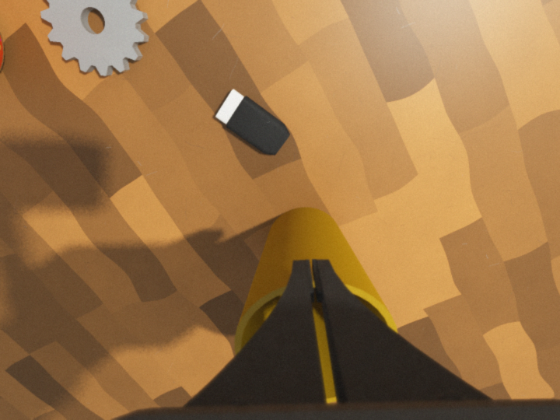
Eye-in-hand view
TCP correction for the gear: Left: 110 millimetres and up: 74 millimetres
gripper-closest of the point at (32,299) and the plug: The plug
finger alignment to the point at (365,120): Right: 40 millimetres and up: 33 millimetres
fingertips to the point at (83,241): 186 millimetres
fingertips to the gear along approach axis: 96 millimetres
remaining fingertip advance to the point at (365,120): 100 millimetres
